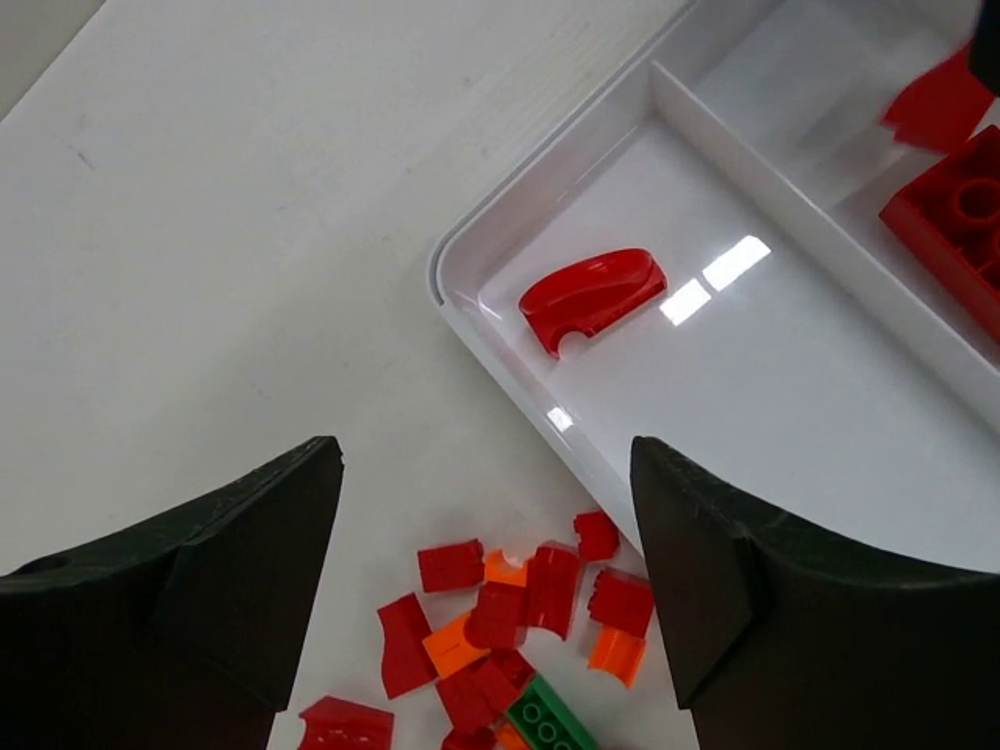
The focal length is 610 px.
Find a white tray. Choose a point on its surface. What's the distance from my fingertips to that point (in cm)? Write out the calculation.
Where the fingertips would meet: pixel (480, 450), depth ~ 14.9 cm
White tray: pixel (735, 147), depth ~ 19.3 cm
Ahead = object depth - fingertip depth = 19.3 - 14.9 = 4.4 cm
Right of the fingertips ~ 7.9 cm
Down from the fingertips ~ -9.1 cm
Distance = sqrt(ahead**2 + right**2 + down**2) = sqrt(4.4**2 + 7.9**2 + (-9.1)**2) = 12.8 cm
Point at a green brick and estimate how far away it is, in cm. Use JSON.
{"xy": [542, 719], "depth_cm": 21.5}
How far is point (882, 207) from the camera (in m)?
0.200
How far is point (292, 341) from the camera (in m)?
0.271
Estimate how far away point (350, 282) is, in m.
0.266
